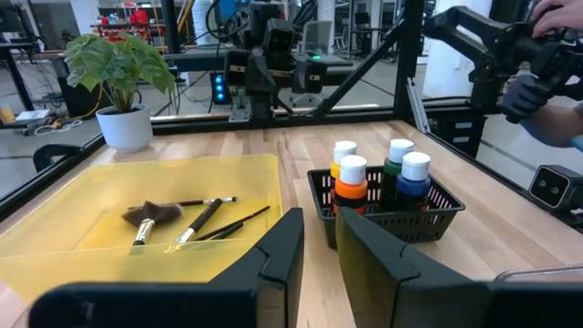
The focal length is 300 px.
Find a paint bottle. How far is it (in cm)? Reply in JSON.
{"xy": [351, 189], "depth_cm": 30.3}
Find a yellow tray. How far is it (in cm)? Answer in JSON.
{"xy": [67, 242], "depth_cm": 33.7}
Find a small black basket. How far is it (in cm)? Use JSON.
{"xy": [417, 227], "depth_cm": 31.8}
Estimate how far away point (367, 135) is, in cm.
66.6
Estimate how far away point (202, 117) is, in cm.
77.7
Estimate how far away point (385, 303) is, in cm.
6.5
